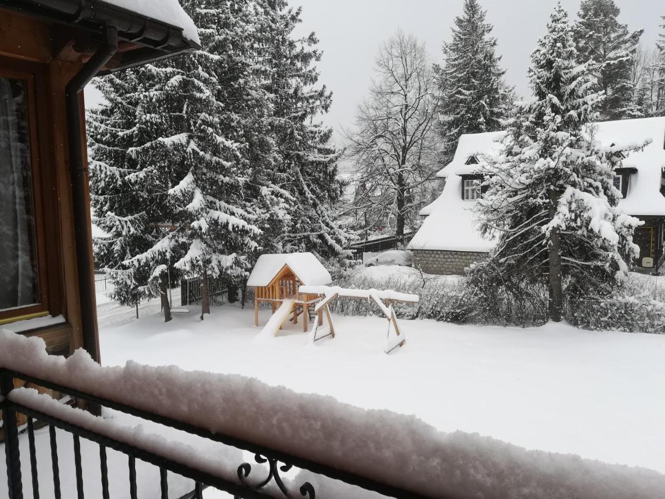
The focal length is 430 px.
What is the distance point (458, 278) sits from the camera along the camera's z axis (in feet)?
46.2

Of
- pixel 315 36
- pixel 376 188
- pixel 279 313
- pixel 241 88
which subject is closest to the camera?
pixel 279 313

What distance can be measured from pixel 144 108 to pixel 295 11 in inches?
310

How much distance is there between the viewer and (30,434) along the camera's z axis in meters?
1.61

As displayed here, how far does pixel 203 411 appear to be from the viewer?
1050 millimetres

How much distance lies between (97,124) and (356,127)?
47.0ft

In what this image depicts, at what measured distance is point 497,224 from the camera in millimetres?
11367

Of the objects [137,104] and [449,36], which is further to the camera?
[449,36]

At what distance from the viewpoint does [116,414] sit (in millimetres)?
3564

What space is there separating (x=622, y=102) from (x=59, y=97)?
1103 inches

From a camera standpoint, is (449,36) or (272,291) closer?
(272,291)

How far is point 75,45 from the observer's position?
3406 mm

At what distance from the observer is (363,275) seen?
14.9m

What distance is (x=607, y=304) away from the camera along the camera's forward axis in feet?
33.9

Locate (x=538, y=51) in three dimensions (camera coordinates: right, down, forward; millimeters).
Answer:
(5024, -4835, 10383)

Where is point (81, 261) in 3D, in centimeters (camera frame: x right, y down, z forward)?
(-214, 11, 363)

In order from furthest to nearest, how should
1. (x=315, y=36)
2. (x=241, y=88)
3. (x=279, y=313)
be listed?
(x=315, y=36)
(x=241, y=88)
(x=279, y=313)

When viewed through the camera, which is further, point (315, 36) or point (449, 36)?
point (449, 36)

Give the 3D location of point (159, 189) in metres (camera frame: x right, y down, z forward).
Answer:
(-4.53, -1.58, 11.17)

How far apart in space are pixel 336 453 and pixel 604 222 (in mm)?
10435

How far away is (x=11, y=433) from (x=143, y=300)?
466 inches

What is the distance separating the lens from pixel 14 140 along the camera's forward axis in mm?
3322

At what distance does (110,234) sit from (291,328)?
5.25 meters
